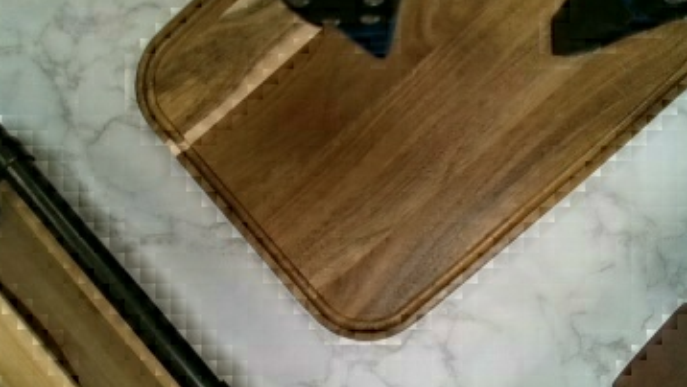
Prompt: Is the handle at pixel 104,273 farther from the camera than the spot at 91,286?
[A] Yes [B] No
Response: [B] No

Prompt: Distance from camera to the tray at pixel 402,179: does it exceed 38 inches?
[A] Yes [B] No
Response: [B] No

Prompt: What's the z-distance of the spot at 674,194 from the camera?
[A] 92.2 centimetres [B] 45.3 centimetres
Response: [B] 45.3 centimetres

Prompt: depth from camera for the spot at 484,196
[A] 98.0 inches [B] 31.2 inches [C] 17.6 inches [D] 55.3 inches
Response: [C] 17.6 inches

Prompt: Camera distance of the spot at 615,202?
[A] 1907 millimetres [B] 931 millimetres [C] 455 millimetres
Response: [C] 455 millimetres

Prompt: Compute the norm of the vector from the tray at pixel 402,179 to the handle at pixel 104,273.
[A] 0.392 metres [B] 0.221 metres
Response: [B] 0.221 metres

